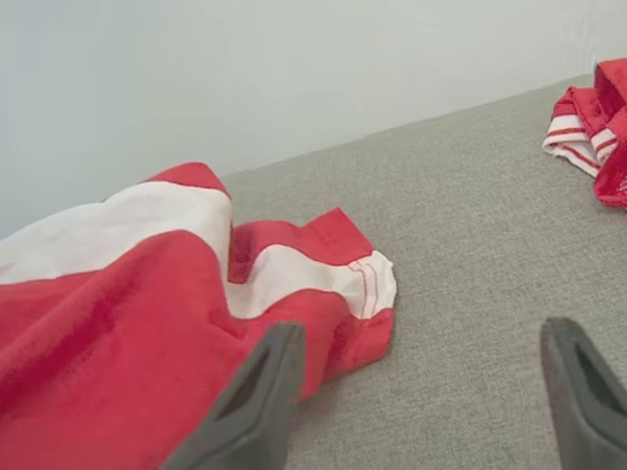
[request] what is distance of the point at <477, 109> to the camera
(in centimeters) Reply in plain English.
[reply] The distance from the camera to the point at <477, 109> is 45.4 centimetres.
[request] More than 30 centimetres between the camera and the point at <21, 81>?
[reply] Yes.
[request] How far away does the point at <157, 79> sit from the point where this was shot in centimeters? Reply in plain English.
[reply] From the lens, the point at <157, 79> is about 64.1 centimetres away.
